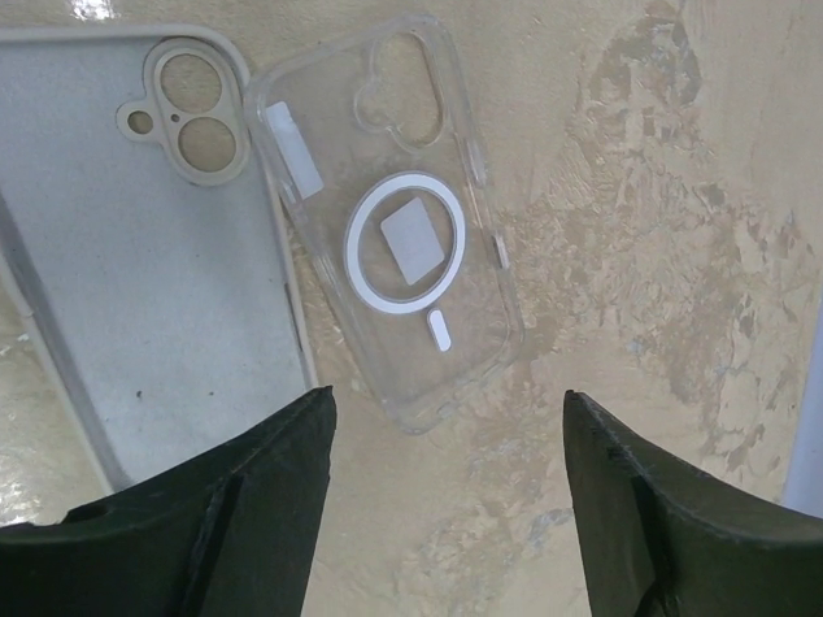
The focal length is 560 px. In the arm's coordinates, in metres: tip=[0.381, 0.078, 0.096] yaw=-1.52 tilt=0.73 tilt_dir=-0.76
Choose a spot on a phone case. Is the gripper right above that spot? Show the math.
Phone case: at (135, 240)
Going straight down, the gripper lands at: (335, 305)
Offset right in the image: about -0.061 m
Offset up in the image: about 0.033 m
Image right, in the arm's axes = (cos(yaw), sin(yaw)) = (cos(-1.52), sin(-1.52)) = (0.051, -0.999)
Image up, in the arm's axes = (-sin(yaw), cos(yaw)) = (0.999, 0.051)
Move = offset right * image right + offset up * image up = -0.061 * (0.051, -0.999) + 0.033 * (0.999, 0.051) = (0.030, 0.063) m
Target = tip + move = (0.381, 0.078) + (0.030, 0.063) = (0.411, 0.141) m
Length of the move = sqrt(0.030^2 + 0.063^2) = 0.070 m
Lined up (within 0.02 m)? 0.070 >= 0.02, so no
